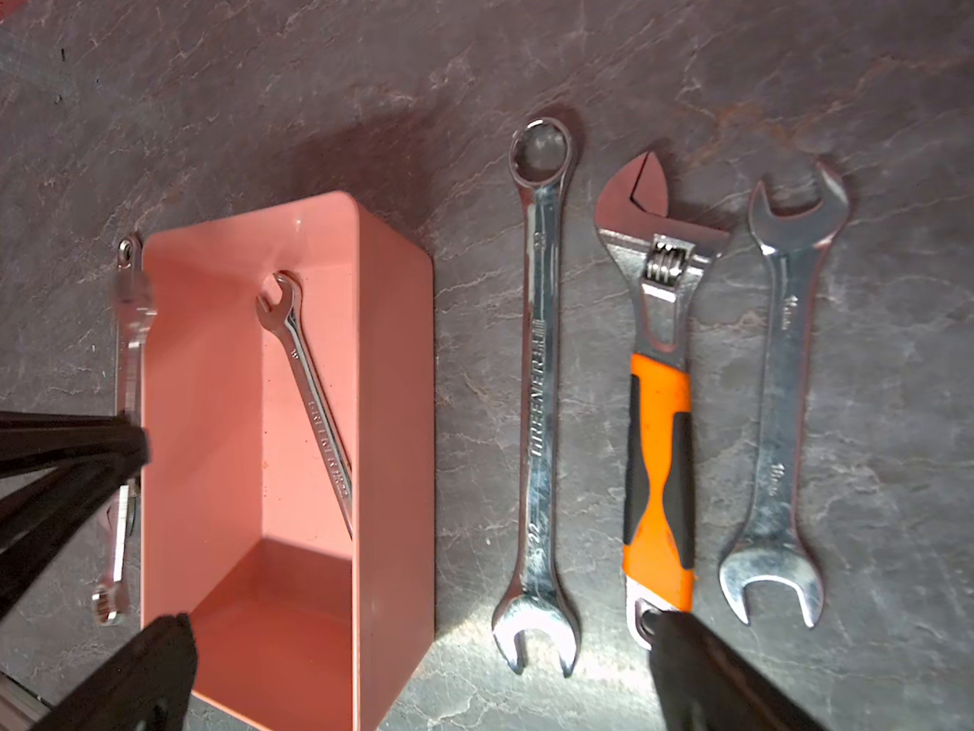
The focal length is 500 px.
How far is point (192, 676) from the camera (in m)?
0.100
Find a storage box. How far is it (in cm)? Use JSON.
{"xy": [308, 606], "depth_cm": 33.3}
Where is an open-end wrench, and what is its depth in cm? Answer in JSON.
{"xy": [278, 317], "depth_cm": 34.0}
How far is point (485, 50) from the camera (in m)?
0.276
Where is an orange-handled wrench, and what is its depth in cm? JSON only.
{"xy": [661, 250], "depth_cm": 22.0}
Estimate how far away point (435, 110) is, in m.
0.292
